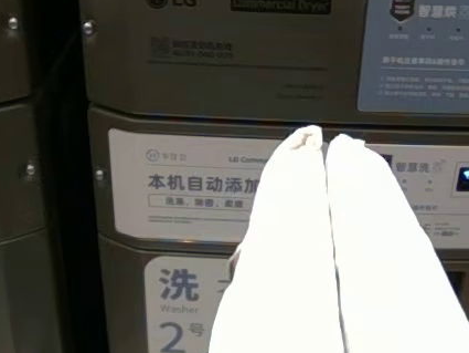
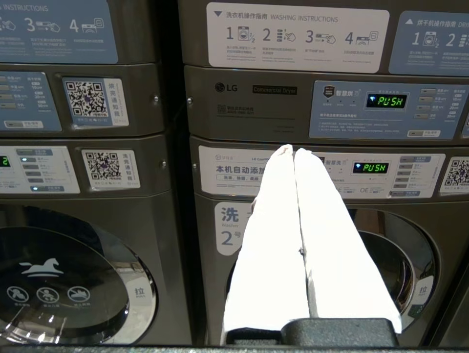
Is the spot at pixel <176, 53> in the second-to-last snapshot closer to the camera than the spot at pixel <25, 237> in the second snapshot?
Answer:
yes
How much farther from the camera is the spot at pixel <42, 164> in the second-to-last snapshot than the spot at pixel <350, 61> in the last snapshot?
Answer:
0.159 meters
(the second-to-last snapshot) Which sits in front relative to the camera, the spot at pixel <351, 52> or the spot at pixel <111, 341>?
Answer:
the spot at pixel <351, 52>
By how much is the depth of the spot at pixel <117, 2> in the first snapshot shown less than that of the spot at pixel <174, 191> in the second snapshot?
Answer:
0.156 meters
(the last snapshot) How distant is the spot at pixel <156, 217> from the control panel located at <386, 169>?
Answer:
0.499 meters
